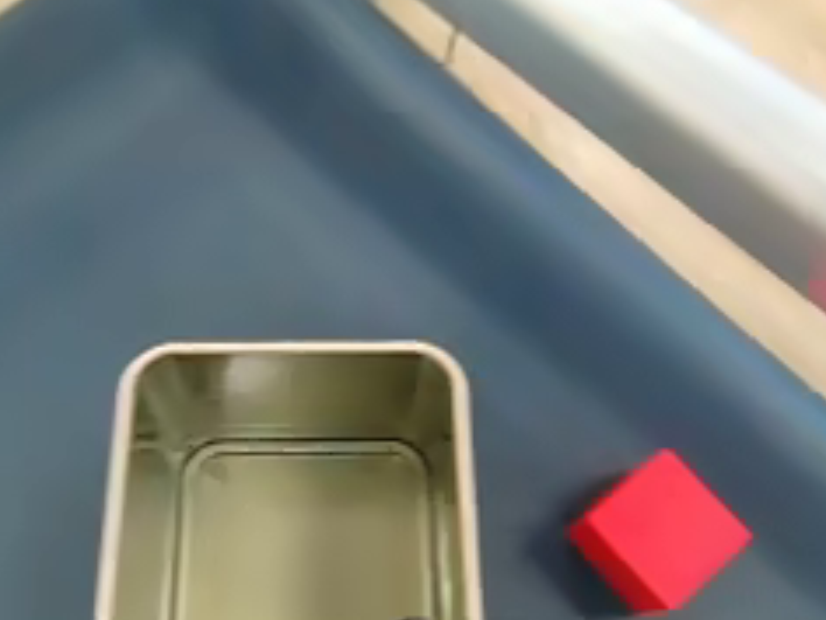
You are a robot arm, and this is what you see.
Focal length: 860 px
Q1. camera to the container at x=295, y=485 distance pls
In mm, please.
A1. The distance between the lens and the container at x=295, y=485 is 221 mm.

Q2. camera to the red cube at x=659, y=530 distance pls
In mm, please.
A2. The distance between the lens and the red cube at x=659, y=530 is 215 mm.

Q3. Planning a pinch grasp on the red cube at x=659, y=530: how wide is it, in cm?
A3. The width of the red cube at x=659, y=530 is 3 cm.

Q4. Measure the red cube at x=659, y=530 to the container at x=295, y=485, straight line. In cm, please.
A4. The red cube at x=659, y=530 and the container at x=295, y=485 sit about 9 cm from each other.

